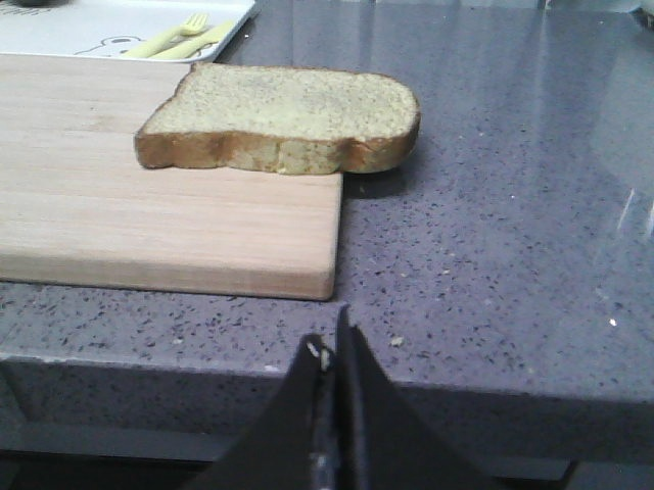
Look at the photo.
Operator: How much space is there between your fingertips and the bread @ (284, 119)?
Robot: approximately 18.0 cm
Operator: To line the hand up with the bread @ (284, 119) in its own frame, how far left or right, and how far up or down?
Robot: 2.5 cm to the left / 3.3 cm up
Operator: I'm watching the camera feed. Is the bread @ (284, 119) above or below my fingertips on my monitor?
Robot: above
